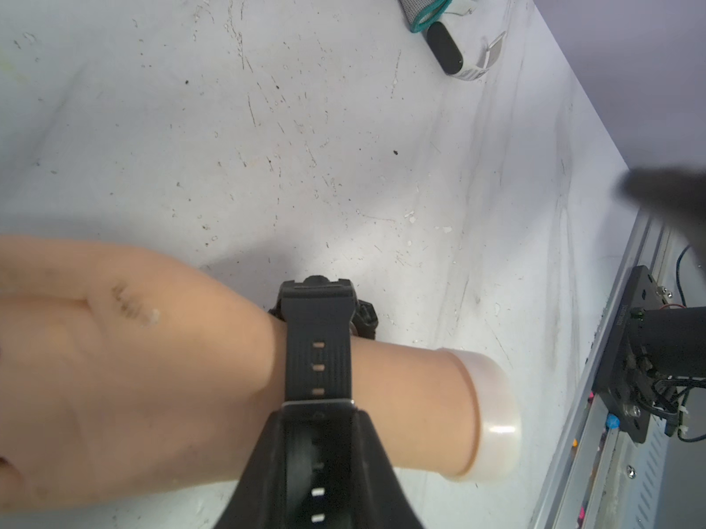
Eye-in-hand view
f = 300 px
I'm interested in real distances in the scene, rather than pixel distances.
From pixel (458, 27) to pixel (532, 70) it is 13.5 cm.
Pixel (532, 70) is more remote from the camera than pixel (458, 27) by 7.3 cm.
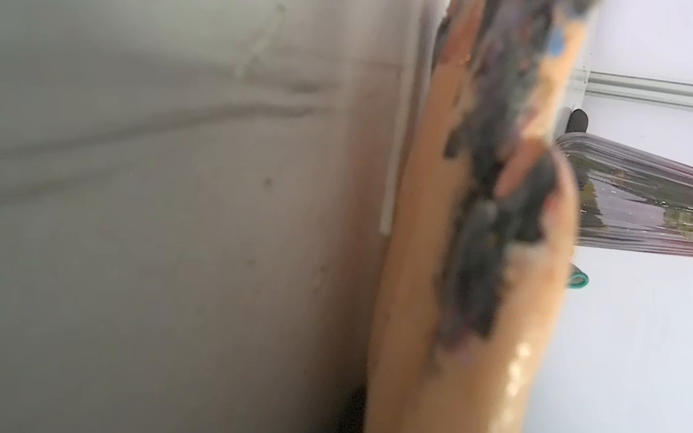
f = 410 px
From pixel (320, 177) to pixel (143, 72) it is 3.0 cm.
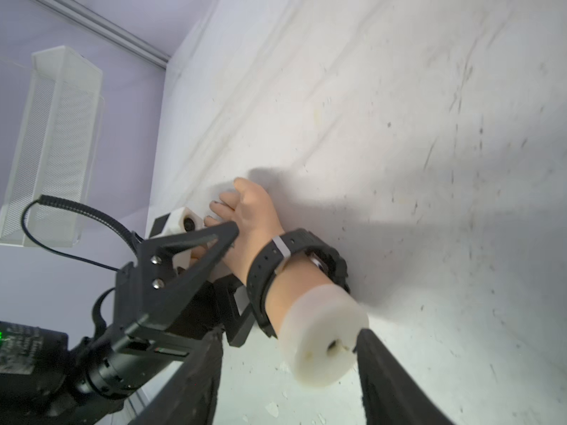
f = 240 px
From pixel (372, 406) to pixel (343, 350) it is 5.2 cm.
